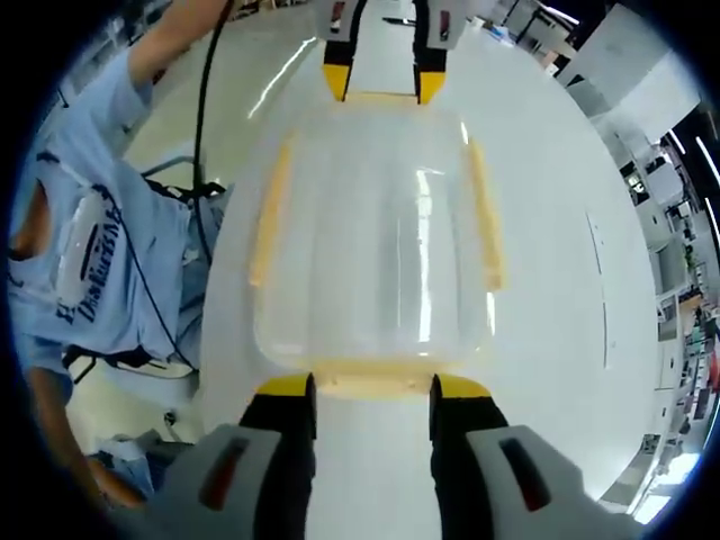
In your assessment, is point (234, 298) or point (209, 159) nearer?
point (234, 298)

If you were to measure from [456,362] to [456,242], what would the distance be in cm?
11.5

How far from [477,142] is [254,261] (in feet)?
1.12

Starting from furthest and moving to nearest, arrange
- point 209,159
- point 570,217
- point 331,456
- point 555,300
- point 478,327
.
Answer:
point 209,159 > point 570,217 > point 555,300 > point 478,327 > point 331,456

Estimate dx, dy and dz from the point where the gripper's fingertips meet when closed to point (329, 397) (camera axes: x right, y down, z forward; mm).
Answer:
(-49, 51, 53)

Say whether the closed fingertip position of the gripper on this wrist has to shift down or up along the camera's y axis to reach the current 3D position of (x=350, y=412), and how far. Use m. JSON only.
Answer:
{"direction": "down", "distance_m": 0.065}

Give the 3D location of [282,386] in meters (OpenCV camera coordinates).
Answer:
(-0.039, 0.048, 0.087)

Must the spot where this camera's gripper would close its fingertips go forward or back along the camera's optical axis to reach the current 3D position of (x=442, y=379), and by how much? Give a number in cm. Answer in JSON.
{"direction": "back", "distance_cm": 3.3}

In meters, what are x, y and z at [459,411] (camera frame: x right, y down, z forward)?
(0.032, 0.051, 0.073)

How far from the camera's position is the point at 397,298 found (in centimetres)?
19.1

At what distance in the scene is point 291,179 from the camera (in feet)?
0.71

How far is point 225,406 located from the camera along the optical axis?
0.16m

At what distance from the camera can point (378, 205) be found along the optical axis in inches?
8.35

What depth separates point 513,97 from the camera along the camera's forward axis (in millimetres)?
395

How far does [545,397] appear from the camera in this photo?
0.21m

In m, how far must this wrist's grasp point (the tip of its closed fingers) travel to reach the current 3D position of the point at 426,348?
0.07

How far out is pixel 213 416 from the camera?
0.503ft

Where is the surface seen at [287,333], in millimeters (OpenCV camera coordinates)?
(-70, 49, 179)

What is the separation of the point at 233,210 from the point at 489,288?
0.28 m

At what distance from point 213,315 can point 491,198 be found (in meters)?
0.34

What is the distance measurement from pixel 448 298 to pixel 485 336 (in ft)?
0.20

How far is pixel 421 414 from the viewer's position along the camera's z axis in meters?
0.19

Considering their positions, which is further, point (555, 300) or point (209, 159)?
point (209, 159)

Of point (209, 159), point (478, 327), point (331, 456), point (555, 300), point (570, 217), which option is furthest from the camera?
point (209, 159)

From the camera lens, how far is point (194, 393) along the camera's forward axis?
0.33 m

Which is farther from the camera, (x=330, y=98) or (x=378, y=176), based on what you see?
(x=330, y=98)

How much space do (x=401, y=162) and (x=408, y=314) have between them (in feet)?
0.50
